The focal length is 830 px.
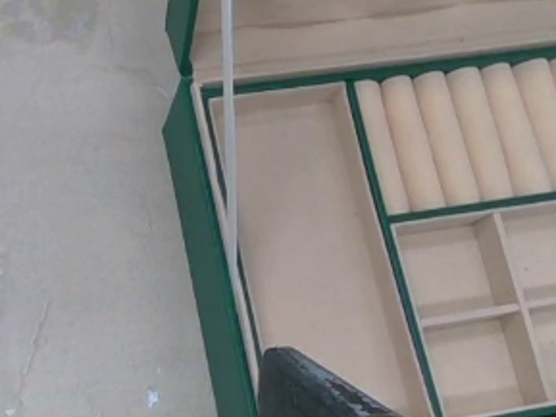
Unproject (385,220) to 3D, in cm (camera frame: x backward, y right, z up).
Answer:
(-36.0, 4.1, -0.5)

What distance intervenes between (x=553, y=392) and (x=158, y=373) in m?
0.163

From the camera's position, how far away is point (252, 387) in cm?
32.4

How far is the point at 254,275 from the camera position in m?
0.355

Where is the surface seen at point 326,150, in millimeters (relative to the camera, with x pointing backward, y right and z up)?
(-374, 18, 25)

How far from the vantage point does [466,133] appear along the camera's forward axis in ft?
1.273

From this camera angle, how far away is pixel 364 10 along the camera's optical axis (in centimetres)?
38.0

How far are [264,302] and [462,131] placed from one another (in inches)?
4.58

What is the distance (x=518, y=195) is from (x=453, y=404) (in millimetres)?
94

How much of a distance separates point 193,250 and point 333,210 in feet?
0.212

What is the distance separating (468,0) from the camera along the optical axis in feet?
1.314

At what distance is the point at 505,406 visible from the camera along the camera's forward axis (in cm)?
36.2

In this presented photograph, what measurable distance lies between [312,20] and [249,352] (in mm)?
147

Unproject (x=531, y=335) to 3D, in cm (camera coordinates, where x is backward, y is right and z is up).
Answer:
(-36.5, 9.9, -5.2)

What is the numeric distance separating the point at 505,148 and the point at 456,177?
2.9 cm

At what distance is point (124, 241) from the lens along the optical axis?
38.8 centimetres

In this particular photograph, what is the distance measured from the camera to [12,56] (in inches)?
15.78

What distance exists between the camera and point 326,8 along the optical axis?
0.368 m
